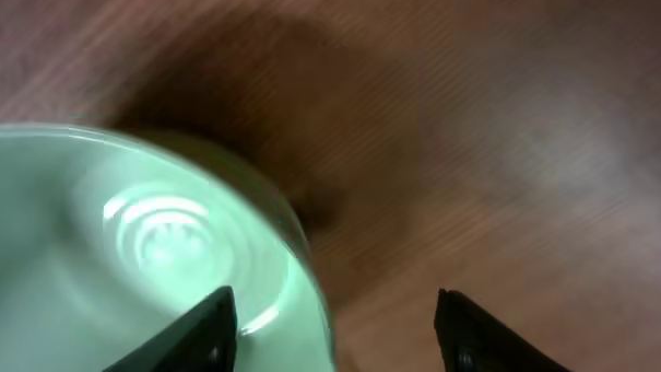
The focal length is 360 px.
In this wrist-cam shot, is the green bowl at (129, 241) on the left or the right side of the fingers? Left.
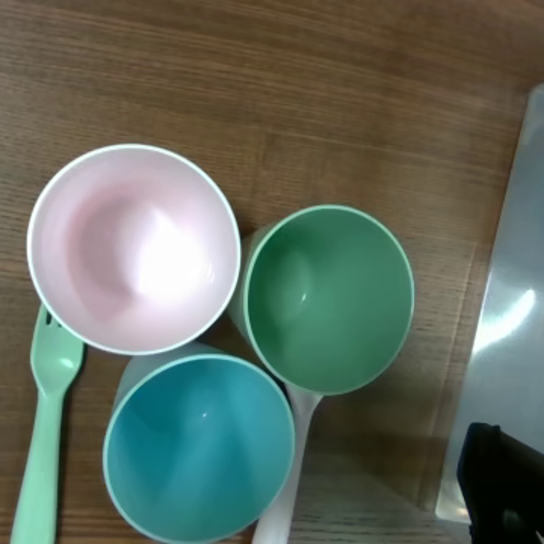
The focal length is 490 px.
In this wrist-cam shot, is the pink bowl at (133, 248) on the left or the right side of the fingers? Left.
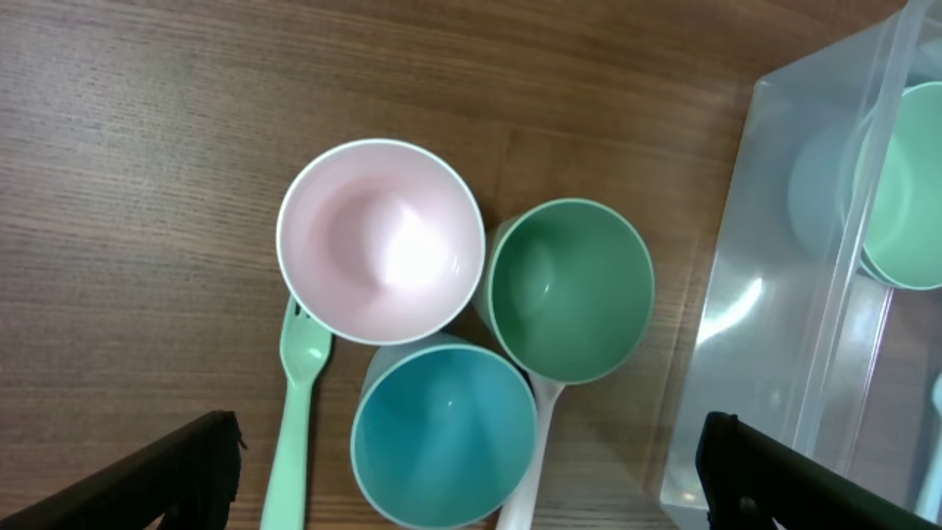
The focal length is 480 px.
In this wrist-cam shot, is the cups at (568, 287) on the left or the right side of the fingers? Right.
